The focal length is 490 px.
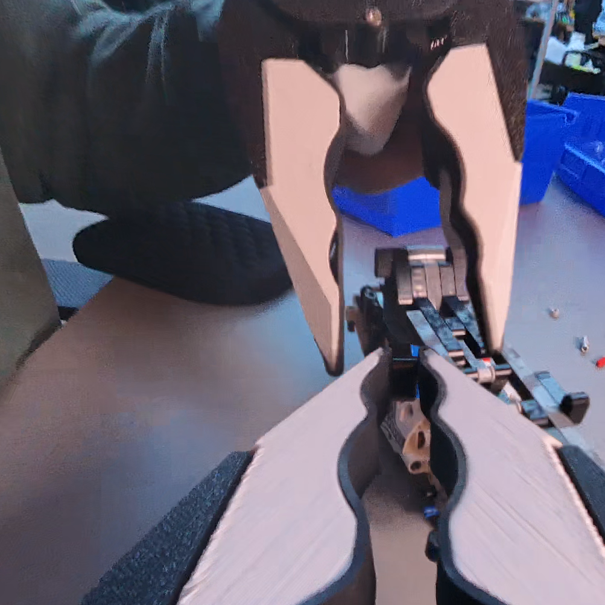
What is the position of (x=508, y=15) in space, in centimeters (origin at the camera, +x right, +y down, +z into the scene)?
(7.3, -9.6, 17.9)

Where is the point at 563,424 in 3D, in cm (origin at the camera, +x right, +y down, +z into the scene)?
(9.2, 4.2, 15.1)

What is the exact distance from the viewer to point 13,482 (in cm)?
24.3

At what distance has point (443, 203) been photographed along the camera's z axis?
0.21 metres

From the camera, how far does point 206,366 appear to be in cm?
32.0

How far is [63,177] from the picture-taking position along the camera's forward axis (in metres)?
0.42

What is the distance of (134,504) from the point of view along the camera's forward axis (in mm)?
228

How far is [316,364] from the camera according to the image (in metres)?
0.32

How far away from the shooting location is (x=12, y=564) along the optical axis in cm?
20.5

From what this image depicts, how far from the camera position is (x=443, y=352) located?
0.19 m

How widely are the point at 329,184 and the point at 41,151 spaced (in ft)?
0.95

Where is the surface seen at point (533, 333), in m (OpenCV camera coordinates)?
(0.178, 0.023, 0.347)

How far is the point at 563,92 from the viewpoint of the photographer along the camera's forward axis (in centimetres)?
225.2
